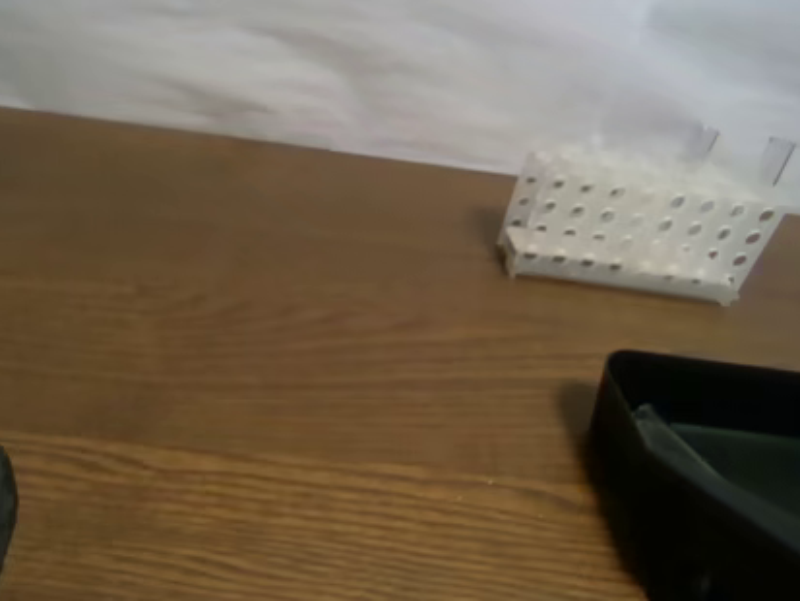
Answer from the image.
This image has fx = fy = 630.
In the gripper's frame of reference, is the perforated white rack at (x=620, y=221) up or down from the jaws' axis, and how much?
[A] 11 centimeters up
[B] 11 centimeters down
B
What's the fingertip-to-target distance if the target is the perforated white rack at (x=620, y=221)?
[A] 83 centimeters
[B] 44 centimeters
B
